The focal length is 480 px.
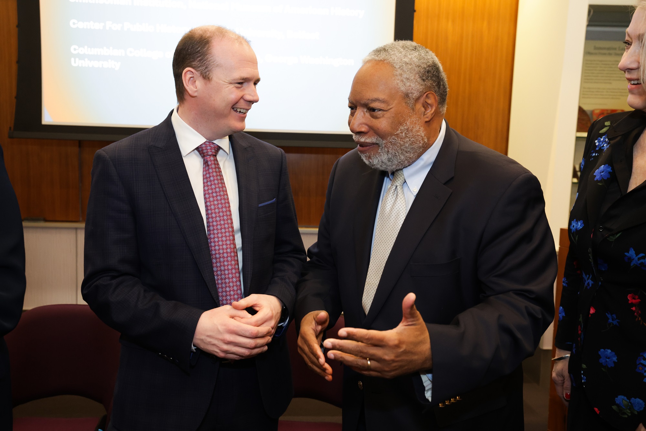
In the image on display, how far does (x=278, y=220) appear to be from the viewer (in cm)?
189

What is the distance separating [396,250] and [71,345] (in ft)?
5.53

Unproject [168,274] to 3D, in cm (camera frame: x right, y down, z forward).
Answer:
(-51, 20, 159)

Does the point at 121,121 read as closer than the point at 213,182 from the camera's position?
No

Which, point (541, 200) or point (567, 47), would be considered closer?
point (541, 200)

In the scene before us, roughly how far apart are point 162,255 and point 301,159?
2.93m

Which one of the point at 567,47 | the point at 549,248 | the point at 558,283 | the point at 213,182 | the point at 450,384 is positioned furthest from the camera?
the point at 567,47

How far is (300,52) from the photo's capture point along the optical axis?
413 centimetres

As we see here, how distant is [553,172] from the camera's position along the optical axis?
12.2 feet

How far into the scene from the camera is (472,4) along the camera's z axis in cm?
436

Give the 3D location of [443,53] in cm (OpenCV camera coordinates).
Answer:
(110, -147, 438)

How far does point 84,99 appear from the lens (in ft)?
13.2

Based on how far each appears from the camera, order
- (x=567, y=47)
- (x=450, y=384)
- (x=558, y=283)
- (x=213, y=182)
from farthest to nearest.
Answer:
(x=567, y=47) → (x=558, y=283) → (x=213, y=182) → (x=450, y=384)

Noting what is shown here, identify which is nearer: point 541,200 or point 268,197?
point 541,200

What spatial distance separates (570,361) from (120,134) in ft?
12.3

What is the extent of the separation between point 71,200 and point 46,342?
92.6 inches

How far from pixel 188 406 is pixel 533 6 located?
410 cm

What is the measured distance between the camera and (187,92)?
174 centimetres

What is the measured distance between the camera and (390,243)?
152 centimetres

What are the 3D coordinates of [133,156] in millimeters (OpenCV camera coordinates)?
(-632, -197, 1606)

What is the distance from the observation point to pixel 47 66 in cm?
399

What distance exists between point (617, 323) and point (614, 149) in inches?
21.9

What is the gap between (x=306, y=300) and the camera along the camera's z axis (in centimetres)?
160
